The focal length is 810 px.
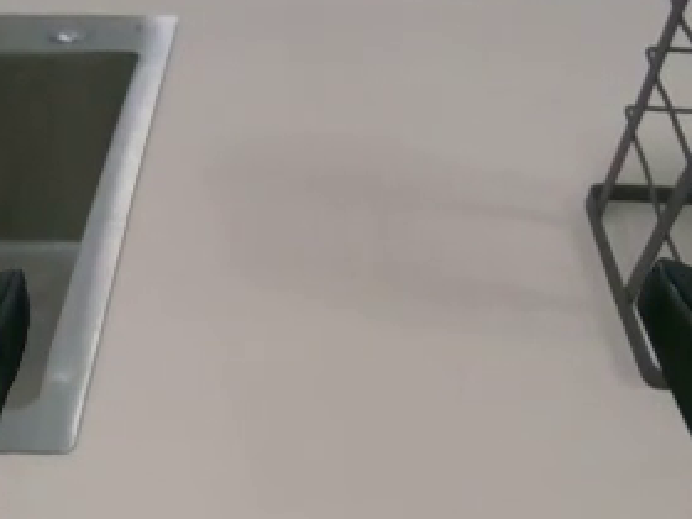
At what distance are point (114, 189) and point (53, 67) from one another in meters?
0.18

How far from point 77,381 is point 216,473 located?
82mm

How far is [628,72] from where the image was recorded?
63.6 cm

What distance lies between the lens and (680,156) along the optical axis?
552mm

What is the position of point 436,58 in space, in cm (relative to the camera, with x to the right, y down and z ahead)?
(6.6, -14.9, 63.1)

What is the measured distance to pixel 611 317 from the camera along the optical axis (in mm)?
422

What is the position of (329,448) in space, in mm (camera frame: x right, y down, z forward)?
(-7, 82, 345)

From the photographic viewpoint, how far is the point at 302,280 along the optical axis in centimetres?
42.6

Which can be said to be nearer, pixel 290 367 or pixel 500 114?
pixel 290 367

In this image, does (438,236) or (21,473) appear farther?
(438,236)

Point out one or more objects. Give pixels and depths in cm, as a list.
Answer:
- bench (334, 208): 47.6 cm

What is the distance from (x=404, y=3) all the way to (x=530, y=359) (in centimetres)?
40.8

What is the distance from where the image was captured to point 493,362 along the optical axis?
0.39 metres

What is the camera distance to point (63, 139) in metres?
0.63

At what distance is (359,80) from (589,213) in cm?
20.1

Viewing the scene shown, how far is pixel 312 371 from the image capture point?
14.87 inches

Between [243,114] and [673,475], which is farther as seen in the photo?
[243,114]

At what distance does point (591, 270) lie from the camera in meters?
0.45
